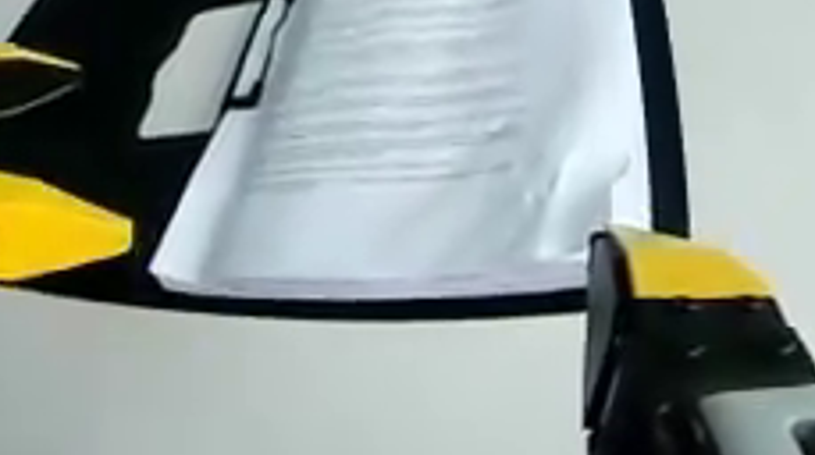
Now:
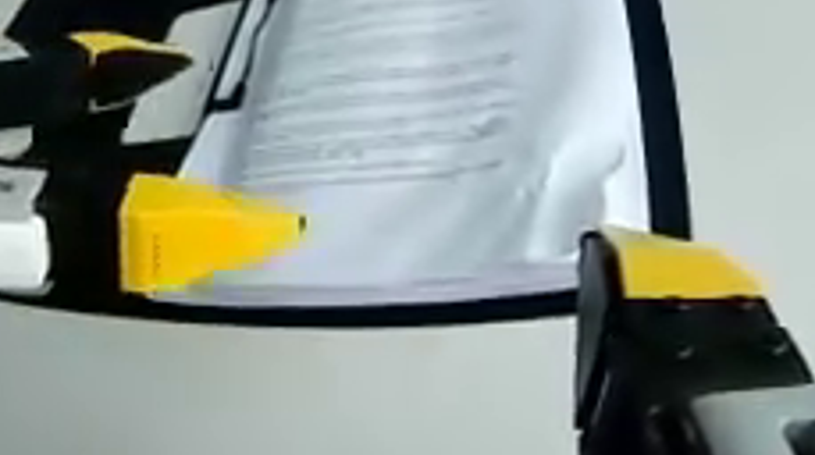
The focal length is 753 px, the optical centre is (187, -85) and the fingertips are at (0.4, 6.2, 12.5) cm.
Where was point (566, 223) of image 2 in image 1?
[575, 224]
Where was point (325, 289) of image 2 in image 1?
[339, 283]
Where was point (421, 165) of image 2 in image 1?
[435, 166]
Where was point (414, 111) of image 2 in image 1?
[429, 115]
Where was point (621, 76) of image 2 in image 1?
[627, 85]
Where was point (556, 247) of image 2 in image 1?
[566, 246]
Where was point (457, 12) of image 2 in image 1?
[471, 20]
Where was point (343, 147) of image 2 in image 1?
[358, 147]
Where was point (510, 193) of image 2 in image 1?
[520, 195]
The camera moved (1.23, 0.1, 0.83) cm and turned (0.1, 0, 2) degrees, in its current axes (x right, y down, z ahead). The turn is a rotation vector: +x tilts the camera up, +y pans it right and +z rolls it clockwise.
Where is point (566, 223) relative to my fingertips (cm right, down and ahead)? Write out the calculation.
Same point in image 1: (575, 224)
Lens distortion: too large to triangulate
Depth by eye ≈ 21.7 cm
Right of the camera ≈ 12.9 cm
Down from the camera ≈ 10.5 cm
Offset = (right, down, depth) − fingertips = (12.9, 10.5, 21.7) − (0.4, 6.2, 12.5) = (12.5, 4.3, 9.2) cm
Between the fingers? no
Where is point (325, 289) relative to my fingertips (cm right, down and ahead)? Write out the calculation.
Same point in image 1: (339, 283)
Lens distortion: too large to triangulate
Depth by eye ≈ 25.7 cm
Right of the camera ≈ 5.2 cm
Down from the camera ≈ 14.2 cm
Offset = (right, down, depth) − fingertips = (5.2, 14.2, 25.7) − (0.4, 6.2, 12.5) = (4.8, 8.0, 13.2) cm
Between the fingers? no
